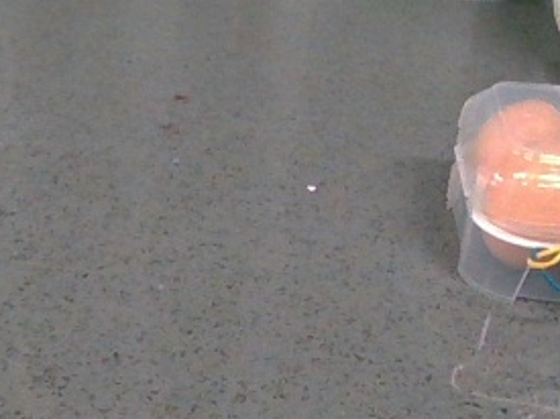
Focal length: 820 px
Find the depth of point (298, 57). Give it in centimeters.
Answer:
Somewhere near 59.4 centimeters.
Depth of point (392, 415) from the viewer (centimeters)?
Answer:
28.8 centimeters, roughly.
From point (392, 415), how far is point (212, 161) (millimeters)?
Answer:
I get 197 millimeters.
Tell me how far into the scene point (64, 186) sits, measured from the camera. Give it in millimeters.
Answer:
That's 404 millimeters.
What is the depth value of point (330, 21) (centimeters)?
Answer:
It's about 68.2 centimeters away.
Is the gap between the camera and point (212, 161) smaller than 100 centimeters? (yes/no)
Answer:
Yes
